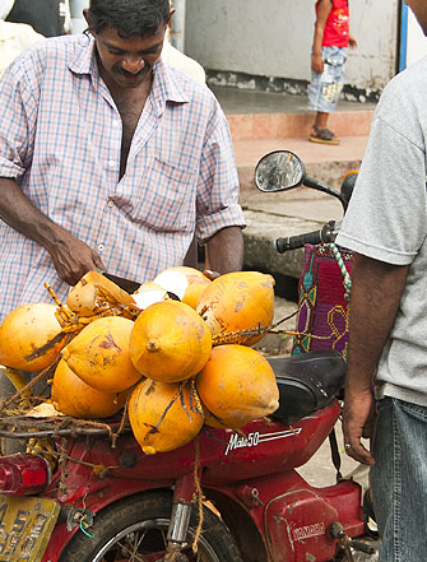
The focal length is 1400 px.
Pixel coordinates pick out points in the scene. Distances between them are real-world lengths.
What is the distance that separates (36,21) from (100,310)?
3.72 meters

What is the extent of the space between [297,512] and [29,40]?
3.14 metres

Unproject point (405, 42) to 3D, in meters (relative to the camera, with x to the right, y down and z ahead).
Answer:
(1.49, -1.84, 10.89)

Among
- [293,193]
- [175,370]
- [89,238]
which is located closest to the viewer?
[175,370]

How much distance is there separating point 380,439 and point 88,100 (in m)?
1.20

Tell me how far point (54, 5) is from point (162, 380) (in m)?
4.07

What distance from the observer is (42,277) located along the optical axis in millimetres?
3746

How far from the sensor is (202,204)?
3999 millimetres

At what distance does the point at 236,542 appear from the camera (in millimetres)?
3750

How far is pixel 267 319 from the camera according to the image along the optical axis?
134 inches

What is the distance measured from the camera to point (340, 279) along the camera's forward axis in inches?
154

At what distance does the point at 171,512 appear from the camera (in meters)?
3.48

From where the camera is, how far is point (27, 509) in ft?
10.9

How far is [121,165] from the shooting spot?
377 centimetres

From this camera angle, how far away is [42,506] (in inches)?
129

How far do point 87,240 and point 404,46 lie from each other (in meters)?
7.56

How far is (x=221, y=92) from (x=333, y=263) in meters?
8.38

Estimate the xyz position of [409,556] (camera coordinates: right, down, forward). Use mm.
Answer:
(455, 637, 3208)

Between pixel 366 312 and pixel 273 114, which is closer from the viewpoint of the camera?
pixel 366 312

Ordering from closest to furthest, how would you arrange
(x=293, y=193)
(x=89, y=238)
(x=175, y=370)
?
1. (x=175, y=370)
2. (x=89, y=238)
3. (x=293, y=193)

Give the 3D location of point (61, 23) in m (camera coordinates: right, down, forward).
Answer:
(-0.74, -1.26, 6.91)

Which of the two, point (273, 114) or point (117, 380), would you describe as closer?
point (117, 380)
